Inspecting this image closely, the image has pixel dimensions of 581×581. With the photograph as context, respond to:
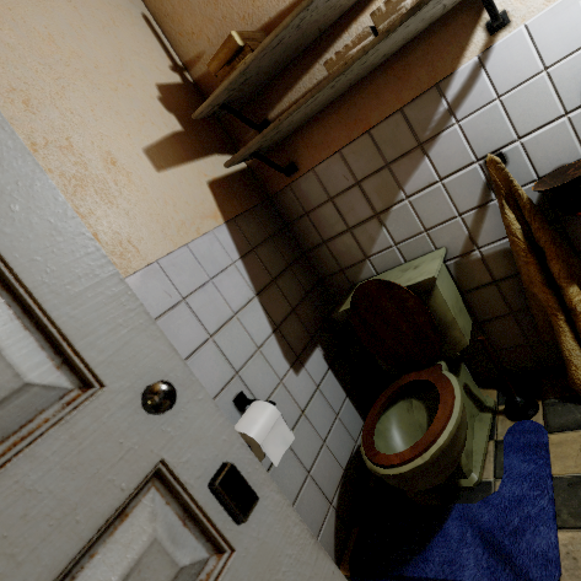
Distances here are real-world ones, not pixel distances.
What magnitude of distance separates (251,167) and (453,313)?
1.31m

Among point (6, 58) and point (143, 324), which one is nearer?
point (143, 324)

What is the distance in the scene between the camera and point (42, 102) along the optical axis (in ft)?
4.67

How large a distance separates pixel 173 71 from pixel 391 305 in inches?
63.0

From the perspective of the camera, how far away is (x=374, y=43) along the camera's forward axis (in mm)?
1294

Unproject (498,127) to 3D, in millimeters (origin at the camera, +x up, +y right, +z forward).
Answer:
(672, 853, 1531)

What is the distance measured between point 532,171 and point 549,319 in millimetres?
654

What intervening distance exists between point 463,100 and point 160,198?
132 cm

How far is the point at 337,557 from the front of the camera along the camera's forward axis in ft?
5.62

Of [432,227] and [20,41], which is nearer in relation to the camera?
[20,41]

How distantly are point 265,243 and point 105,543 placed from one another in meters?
1.59

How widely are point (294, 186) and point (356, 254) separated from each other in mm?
502

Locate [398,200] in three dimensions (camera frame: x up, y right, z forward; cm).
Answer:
(44, 53, 187)

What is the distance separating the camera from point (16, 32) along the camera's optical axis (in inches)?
56.7

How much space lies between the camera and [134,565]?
60 centimetres

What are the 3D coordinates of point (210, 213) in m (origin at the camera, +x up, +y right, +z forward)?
(0.37, -0.37, 1.85)

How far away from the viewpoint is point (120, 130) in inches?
64.2

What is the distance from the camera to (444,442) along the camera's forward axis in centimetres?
141

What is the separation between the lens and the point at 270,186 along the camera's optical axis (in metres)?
2.16

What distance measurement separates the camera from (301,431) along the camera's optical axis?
1803 mm

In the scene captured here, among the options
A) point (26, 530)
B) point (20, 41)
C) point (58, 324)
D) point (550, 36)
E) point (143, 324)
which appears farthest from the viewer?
point (20, 41)

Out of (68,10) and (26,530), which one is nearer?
(26,530)

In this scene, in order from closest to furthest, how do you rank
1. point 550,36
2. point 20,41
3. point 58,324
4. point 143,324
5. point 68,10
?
1. point 58,324
2. point 143,324
3. point 550,36
4. point 20,41
5. point 68,10
